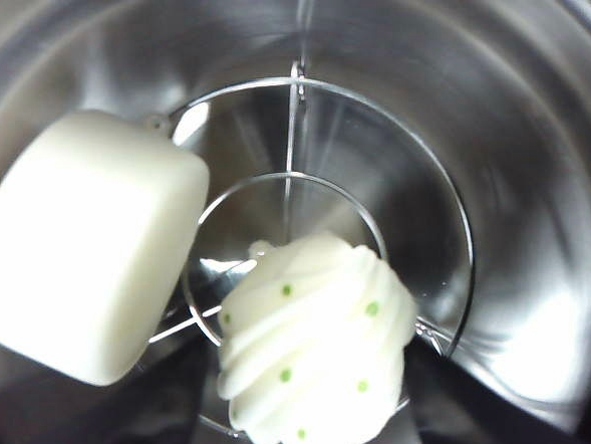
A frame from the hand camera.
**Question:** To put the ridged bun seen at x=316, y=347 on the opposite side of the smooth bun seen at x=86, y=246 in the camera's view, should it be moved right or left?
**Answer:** left

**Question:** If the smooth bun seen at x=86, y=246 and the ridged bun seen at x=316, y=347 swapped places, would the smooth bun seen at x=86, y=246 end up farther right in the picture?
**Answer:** yes

